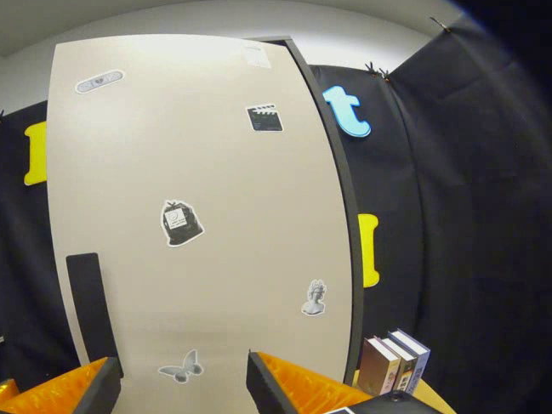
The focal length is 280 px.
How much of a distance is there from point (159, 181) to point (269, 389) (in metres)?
0.270

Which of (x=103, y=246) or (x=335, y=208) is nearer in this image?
(x=103, y=246)

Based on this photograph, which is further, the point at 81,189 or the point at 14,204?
the point at 14,204

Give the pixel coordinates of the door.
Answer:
[207, 264]

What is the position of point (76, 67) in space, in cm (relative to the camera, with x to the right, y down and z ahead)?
(-25.0, -24.3, 26.7)

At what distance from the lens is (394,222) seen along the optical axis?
1126 mm

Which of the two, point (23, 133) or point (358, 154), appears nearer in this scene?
point (23, 133)

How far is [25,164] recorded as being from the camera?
23.66 inches

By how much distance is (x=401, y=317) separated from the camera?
108.7 centimetres

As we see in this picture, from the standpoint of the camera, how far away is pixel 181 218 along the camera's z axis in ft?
0.978

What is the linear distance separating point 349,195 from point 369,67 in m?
1.307

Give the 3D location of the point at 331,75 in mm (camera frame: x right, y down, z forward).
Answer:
(331, -716, 1193)

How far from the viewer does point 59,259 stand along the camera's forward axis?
23.1cm

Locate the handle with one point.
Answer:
[93,307]

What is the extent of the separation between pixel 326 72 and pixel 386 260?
38.78 inches

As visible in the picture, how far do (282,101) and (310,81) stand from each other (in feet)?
0.280

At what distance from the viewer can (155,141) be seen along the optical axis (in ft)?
0.977

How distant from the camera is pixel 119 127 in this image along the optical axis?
0.282 metres

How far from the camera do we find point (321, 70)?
118.7 centimetres
